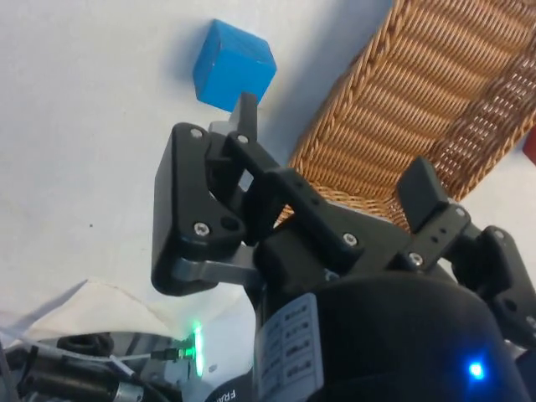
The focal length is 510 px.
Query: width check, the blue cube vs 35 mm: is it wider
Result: Yep.
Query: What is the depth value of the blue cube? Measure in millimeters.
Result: 391
